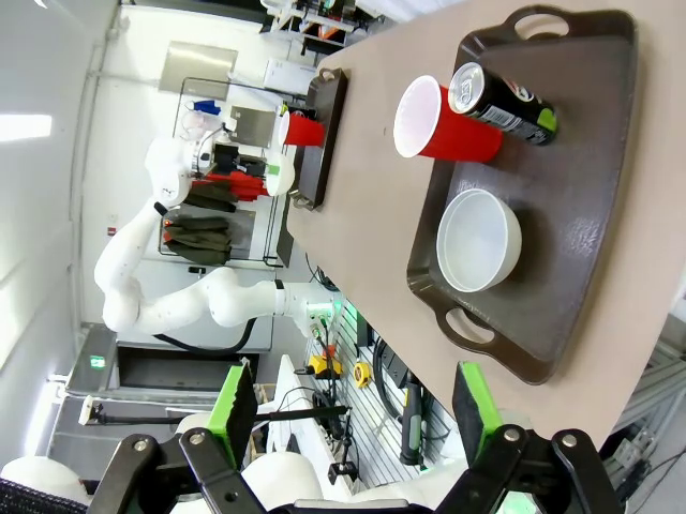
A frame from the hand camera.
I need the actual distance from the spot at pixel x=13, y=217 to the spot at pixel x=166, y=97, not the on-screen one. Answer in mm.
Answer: 2282 millimeters
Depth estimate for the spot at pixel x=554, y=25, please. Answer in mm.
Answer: 343 millimeters
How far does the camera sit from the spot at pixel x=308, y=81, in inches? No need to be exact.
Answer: 165 inches
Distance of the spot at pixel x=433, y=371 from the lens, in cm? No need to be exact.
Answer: 53 centimeters
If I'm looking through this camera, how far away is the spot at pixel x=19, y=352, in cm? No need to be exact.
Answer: 243 centimeters
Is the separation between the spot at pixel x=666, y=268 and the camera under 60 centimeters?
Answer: yes
